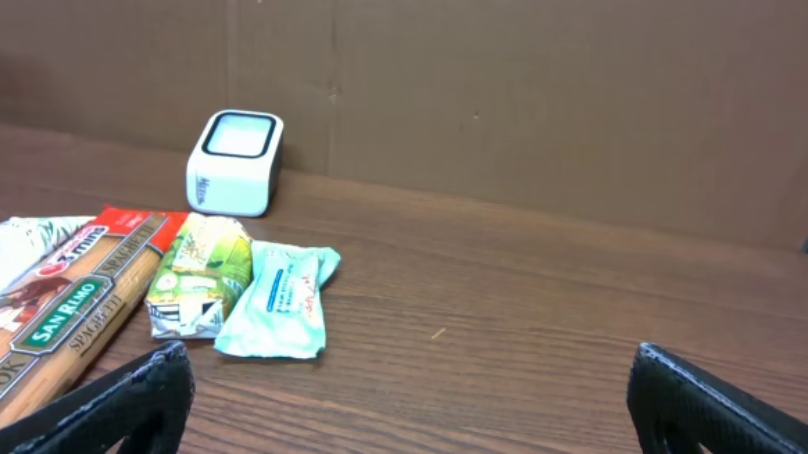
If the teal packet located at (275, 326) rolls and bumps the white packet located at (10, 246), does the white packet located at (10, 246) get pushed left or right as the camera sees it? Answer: Left
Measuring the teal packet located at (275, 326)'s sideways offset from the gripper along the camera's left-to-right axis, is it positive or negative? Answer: Negative
